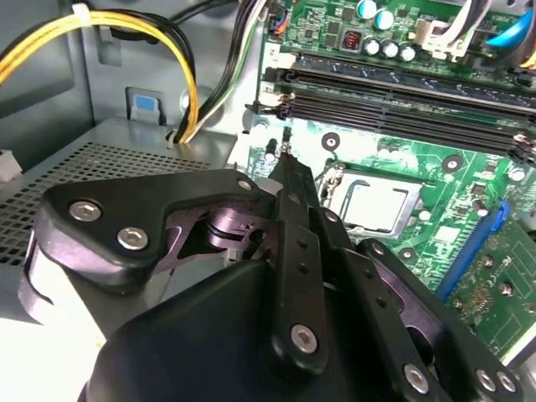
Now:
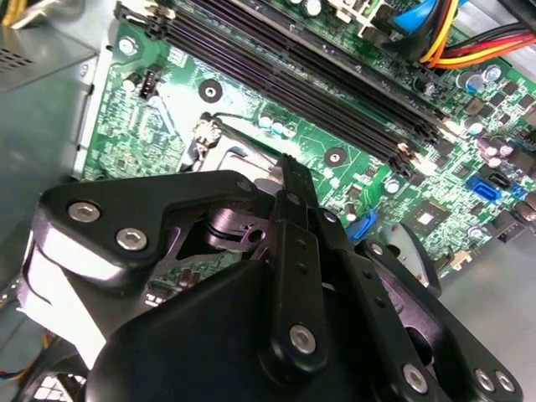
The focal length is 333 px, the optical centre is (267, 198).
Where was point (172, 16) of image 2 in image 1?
[292, 97]
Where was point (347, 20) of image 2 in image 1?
[443, 57]
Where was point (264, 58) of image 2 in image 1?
[371, 104]
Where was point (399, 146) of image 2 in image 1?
[516, 137]
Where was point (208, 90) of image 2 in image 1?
[328, 141]
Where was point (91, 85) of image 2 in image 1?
[234, 162]
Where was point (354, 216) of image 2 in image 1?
[486, 211]
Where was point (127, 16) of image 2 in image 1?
[263, 109]
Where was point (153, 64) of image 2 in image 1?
[283, 135]
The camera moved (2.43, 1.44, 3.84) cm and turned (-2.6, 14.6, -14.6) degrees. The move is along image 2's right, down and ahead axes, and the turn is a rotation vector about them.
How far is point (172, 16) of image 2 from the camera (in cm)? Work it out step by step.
In image 1: (292, 97)
Lens distortion: small
Without the rotation = (292, 97) rotated by (2.6, -14.6, 14.6) degrees = (234, 79)
Disparity in y = 79 - 16 = 63 px
Pixels from centre = 79 - 198 = -119 px
Depth = (focal length * move down - pixels from centre * move ahead) / disparity = (333 * 1.44 - (-119) * 3.84) / 63 = (479.52 - (-456.96)) / 63 = 936.48 / 63 = 14.9 cm
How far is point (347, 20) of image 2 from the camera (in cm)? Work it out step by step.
In image 1: (443, 57)
Lens distortion: small
Without the rotation = (443, 57) rotated by (2.6, -14.6, 14.6) degrees = (376, 90)
Disparity in y = 90 - 20 = 70 px
Pixels from centre = 90 - 198 = -108 px
Depth = (focal length * move down - pixels from centre * move ahead) / disparity = (333 * 1.44 - (-108) * 3.84) / 70 = (479.52 - (-414.72)) / 70 = 894.24 / 70 = 12.8 cm
